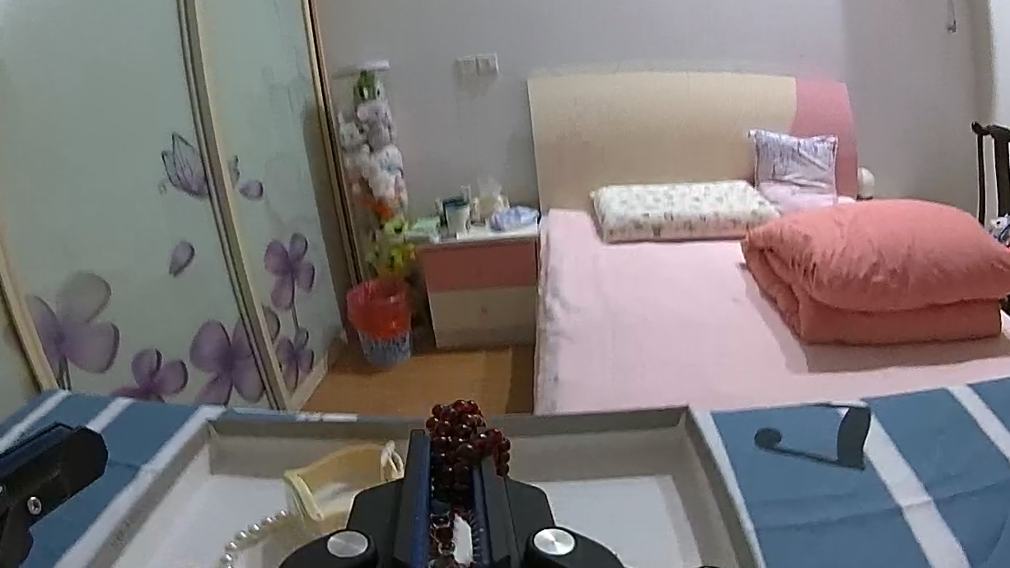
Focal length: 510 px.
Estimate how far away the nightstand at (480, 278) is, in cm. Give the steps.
Real span ≈ 46.7 cm
Opposite edges: (477, 228), (484, 346)
Span in pixels = √((484 - 477)² + (346 - 228)²) = 118 px
Depth = focal length · real span / span in pixels = 510 · 46.7 / 118 = 201.8 cm
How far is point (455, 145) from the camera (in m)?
2.081
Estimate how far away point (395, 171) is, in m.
2.009
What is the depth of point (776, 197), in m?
1.577
